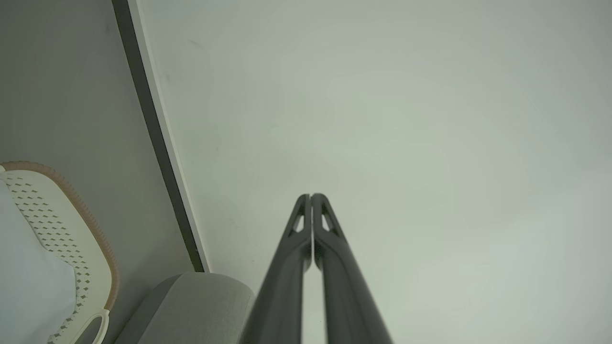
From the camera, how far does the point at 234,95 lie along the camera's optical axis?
0.620 meters

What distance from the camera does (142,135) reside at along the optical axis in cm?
65.4

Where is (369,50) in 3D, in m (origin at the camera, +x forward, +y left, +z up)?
(0.560, -0.153, 0.323)

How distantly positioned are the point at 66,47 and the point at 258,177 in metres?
0.517

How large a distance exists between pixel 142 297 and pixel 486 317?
140.9 cm

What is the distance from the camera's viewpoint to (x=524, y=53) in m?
0.542

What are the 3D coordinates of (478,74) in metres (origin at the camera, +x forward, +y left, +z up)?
(0.573, -0.436, 0.275)

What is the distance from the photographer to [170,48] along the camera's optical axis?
1.869 ft

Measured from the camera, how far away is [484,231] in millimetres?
803

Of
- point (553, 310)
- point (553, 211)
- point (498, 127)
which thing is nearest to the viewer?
point (498, 127)

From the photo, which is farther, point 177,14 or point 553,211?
point 553,211

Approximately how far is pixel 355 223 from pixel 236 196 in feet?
1.365

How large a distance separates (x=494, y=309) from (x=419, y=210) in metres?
0.720

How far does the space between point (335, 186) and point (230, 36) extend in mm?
498

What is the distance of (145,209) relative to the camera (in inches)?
26.57

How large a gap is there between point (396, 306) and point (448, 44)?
1.017 metres

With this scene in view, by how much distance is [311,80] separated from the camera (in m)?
0.596

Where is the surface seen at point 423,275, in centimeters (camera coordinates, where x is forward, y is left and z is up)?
(92.6, -47.2, -37.6)

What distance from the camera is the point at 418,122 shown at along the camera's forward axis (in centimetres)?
63.8

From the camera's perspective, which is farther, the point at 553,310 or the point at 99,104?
the point at 553,310

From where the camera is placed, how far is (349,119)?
2.109 feet

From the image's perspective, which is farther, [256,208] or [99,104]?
[256,208]

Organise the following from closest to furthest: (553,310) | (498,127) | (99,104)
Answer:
(99,104) < (498,127) < (553,310)
